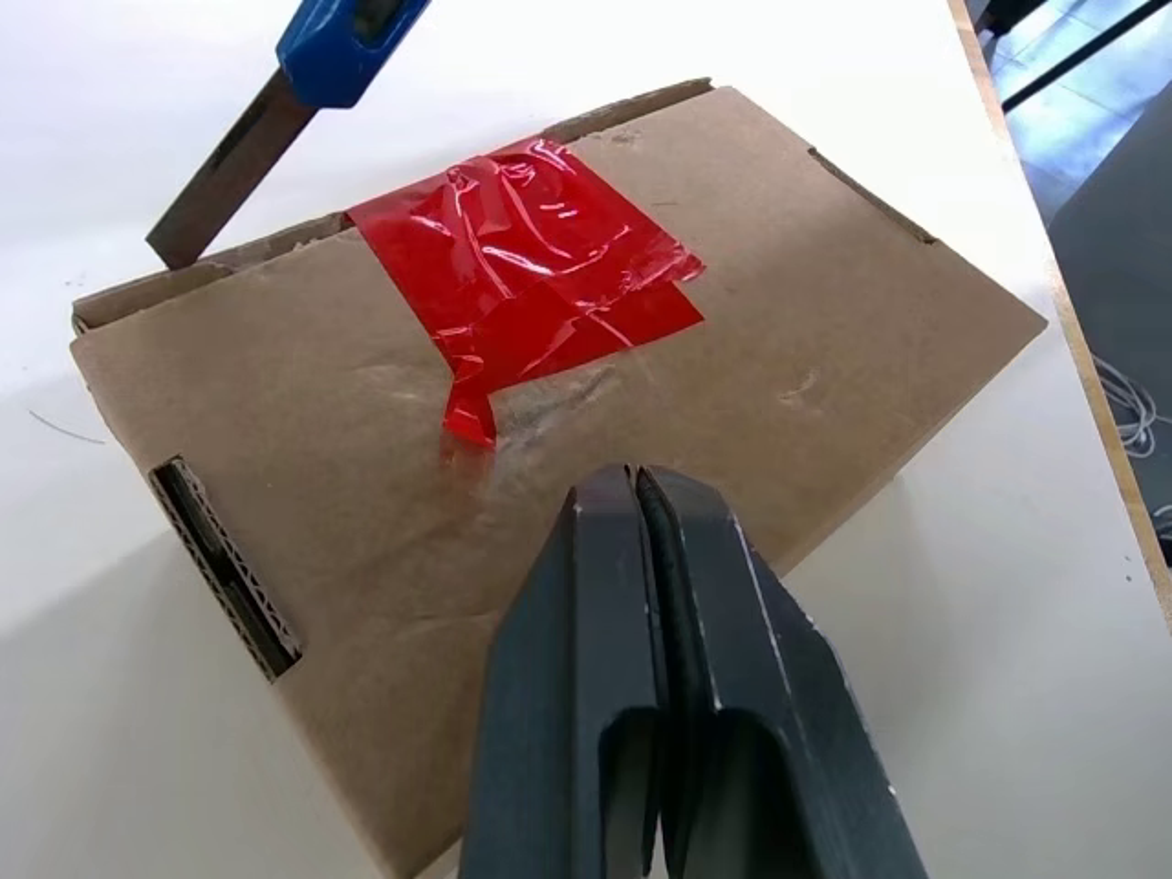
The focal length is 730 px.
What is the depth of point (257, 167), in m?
0.124
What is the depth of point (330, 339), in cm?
12.1
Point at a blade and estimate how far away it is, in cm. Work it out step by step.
Pixel: (229, 167)
Opposite edges: (162, 259), (294, 95)
Size in pixels = sqrt((294 - 162)**2 + (259 - 95)**2) = 211 px
True size ~ 3.8 cm
Distance = focal length * true size / size in pixels = 730 * 3.8 / 211 = 13.1 cm
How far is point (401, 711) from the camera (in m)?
0.088
